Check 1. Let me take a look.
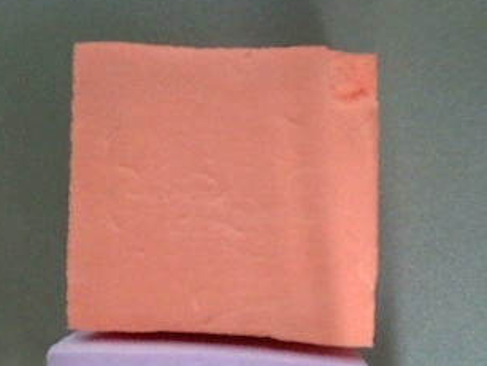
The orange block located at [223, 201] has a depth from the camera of 0.116m.
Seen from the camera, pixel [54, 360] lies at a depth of 0.111m.
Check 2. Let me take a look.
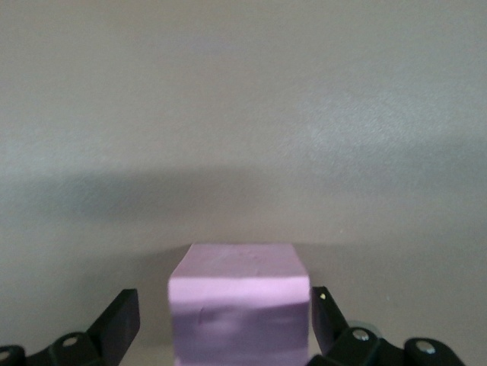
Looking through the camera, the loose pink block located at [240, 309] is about 0.129m away.
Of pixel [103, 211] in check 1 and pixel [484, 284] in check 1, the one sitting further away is pixel [484, 284] in check 1.
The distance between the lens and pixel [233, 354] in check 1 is 0.108m.
